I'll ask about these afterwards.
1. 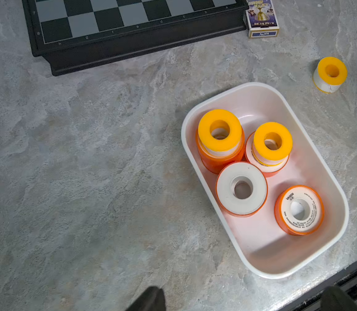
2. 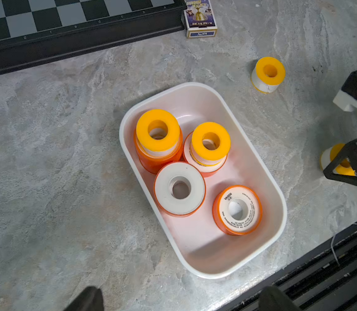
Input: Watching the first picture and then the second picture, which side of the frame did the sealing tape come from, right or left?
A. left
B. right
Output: B. right
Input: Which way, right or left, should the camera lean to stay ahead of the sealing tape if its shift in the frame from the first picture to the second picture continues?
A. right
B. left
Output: B. left
